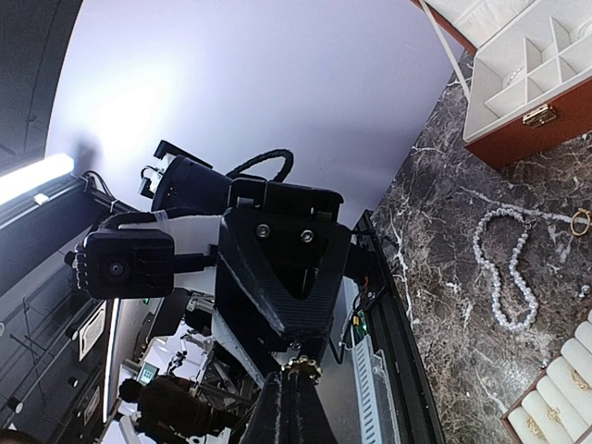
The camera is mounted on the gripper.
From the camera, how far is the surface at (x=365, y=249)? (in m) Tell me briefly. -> The depth at the surface at (x=365, y=249) is 0.578 meters.
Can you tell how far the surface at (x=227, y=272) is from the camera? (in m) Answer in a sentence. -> The distance from the camera to the surface at (x=227, y=272) is 0.166 meters.
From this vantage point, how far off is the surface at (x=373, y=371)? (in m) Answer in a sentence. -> The surface at (x=373, y=371) lies at roughly 0.403 meters from the camera.
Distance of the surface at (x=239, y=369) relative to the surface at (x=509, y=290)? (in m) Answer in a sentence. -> The real-world distance between the surface at (x=509, y=290) and the surface at (x=239, y=369) is approximately 3.651 meters.
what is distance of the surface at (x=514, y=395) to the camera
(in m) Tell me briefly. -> The surface at (x=514, y=395) sits 0.185 meters from the camera.
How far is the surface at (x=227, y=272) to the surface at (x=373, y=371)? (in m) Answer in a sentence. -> As the crow flies, the surface at (x=227, y=272) to the surface at (x=373, y=371) is 0.336 meters.
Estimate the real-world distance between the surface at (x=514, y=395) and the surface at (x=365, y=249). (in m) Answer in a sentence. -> The direct distance between the surface at (x=514, y=395) and the surface at (x=365, y=249) works out to 0.405 meters.
